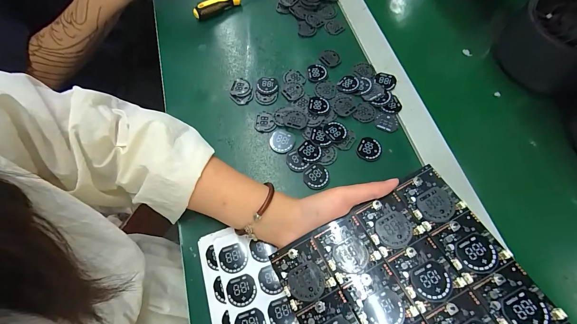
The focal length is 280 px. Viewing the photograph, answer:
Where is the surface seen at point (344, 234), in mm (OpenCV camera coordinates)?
(53, 69, 263)

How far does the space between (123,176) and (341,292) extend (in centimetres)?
23.6

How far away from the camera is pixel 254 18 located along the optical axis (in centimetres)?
45.6

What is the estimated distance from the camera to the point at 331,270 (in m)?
0.253

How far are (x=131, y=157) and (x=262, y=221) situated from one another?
0.144 metres

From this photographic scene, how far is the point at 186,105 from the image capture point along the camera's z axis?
1.237 ft

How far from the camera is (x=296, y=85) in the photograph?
392 millimetres

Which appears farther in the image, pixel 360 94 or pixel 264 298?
pixel 360 94

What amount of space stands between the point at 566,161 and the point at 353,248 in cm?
43.9

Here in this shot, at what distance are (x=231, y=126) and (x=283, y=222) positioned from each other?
159mm

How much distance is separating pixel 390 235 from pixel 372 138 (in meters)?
0.138

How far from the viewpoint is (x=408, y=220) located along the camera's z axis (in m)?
0.261

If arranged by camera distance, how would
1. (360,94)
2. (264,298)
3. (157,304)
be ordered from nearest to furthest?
1. (264,298)
2. (157,304)
3. (360,94)

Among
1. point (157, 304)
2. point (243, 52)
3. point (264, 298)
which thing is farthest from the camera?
point (243, 52)

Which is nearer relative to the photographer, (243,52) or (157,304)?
(157,304)

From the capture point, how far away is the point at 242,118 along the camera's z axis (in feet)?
1.218

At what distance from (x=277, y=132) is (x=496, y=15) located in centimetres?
51.1

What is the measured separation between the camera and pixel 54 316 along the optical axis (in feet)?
0.661

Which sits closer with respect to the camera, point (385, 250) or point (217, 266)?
point (385, 250)

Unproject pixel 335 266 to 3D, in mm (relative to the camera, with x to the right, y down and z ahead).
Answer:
(43, 96, 253)

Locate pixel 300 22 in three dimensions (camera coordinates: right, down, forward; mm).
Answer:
(18, -222, 440)

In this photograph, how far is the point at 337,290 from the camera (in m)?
0.245

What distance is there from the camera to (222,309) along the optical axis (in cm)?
27.6
